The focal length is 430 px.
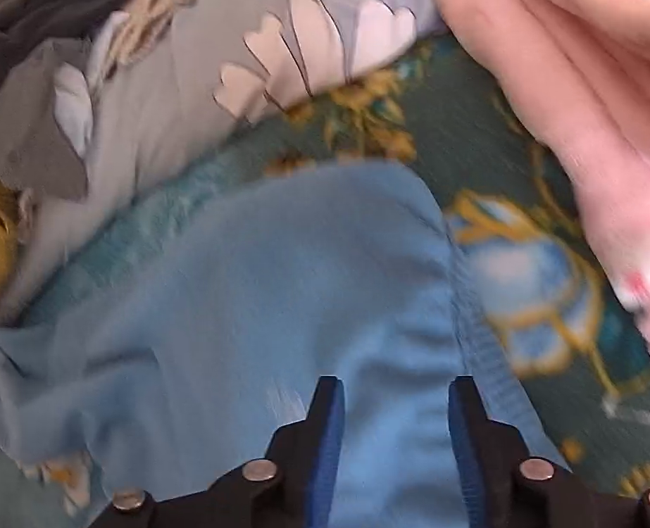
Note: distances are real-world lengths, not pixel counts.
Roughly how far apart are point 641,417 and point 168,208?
323mm

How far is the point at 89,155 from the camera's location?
0.302 meters

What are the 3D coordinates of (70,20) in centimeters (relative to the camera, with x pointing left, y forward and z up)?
(24.3, 30.1, 22.0)

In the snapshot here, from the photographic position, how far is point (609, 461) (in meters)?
0.146

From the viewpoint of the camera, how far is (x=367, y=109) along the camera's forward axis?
0.255 m

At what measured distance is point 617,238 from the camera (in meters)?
0.132

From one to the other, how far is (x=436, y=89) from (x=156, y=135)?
7.79 inches

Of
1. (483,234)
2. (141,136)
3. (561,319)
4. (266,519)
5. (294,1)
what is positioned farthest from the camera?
(141,136)

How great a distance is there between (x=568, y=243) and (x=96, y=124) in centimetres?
34.2

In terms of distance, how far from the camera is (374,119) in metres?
0.251

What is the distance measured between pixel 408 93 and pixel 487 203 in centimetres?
8.9

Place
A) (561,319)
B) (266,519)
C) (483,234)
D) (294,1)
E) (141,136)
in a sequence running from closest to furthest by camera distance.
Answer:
(266,519) < (561,319) < (483,234) < (294,1) < (141,136)

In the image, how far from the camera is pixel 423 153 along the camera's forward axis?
9.05 inches

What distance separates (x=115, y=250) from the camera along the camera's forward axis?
1.075 ft

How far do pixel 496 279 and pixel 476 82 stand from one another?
0.393 ft

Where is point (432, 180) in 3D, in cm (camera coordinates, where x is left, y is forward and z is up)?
(-5.6, 22.4, 4.5)

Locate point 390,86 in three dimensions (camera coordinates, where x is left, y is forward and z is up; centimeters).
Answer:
(-3.8, 25.2, 11.1)

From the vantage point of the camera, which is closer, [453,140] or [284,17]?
[453,140]

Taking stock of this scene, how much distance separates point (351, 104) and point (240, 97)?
76 mm

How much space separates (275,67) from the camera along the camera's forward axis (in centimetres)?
26.4

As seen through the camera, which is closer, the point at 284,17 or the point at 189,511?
the point at 189,511

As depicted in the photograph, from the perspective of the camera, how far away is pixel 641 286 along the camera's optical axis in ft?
0.426

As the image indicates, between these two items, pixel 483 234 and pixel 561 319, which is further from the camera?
pixel 483 234
